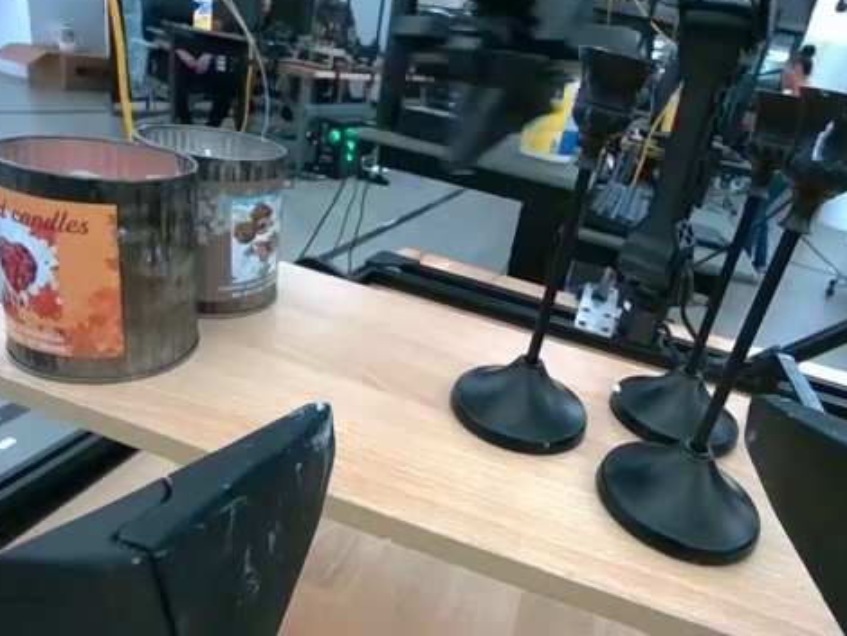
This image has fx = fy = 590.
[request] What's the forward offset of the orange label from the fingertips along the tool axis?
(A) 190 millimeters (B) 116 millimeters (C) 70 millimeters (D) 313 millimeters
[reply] (B)
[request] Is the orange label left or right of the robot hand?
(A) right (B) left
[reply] (B)
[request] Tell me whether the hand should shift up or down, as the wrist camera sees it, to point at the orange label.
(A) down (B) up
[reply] (B)
